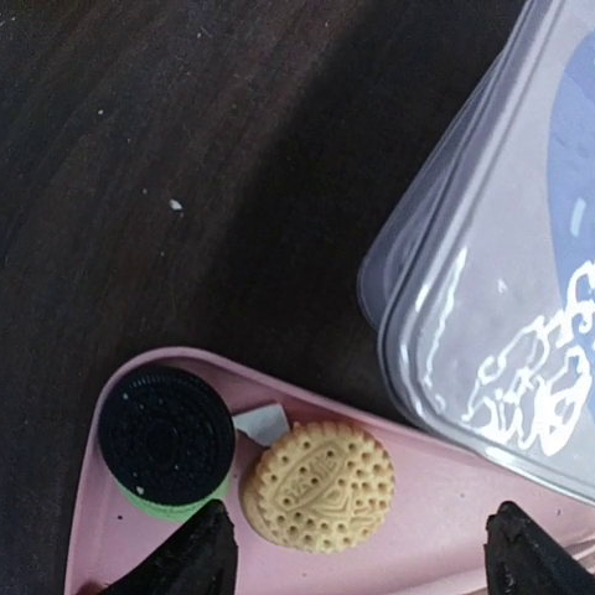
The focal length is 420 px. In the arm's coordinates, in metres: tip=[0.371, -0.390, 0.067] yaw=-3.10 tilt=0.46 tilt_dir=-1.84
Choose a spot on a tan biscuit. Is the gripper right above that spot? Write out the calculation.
Tan biscuit: pixel (319, 487)
Going straight down, the gripper lands at: (344, 472)
Offset right in the picture: about -0.009 m
Offset up in the picture: about -0.006 m
Picture right, in the arm's axes = (cos(yaw), sin(yaw)) = (cos(-3.10), sin(-3.10)) = (-0.999, -0.042)
Picture up, in the arm's axes = (-sin(yaw), cos(yaw)) = (0.042, -0.999)
Move = offset right * picture right + offset up * picture up = -0.009 * (-0.999, -0.042) + (-0.006) * (0.042, -0.999) = (0.009, 0.006) m
New position = tip + move = (0.371, -0.390) + (0.009, 0.006) = (0.380, -0.384) m
Distance to move = sqrt(0.009^2 + 0.006^2) = 0.011 m
Lined up (within 0.02 m)? 0.011 < 0.02, so yes
